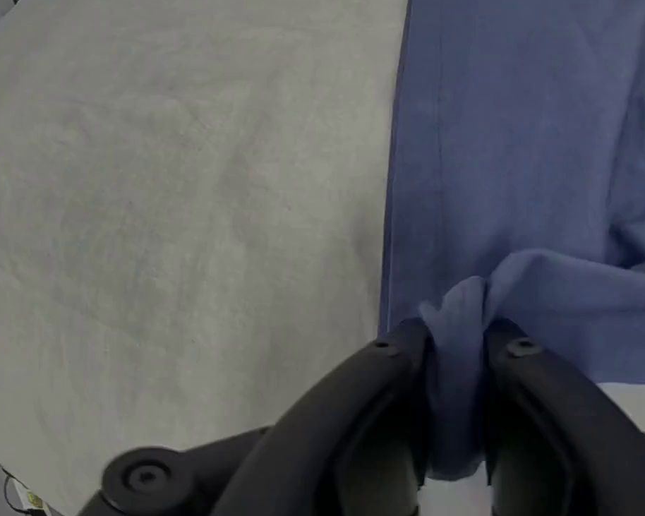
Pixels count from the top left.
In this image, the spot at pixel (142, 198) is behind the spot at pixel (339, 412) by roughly 4.6 inches.
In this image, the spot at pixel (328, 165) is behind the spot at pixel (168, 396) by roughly 1.0 inches.
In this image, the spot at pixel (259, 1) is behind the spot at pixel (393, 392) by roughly 7.0 inches.
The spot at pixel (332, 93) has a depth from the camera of 7.8 inches.
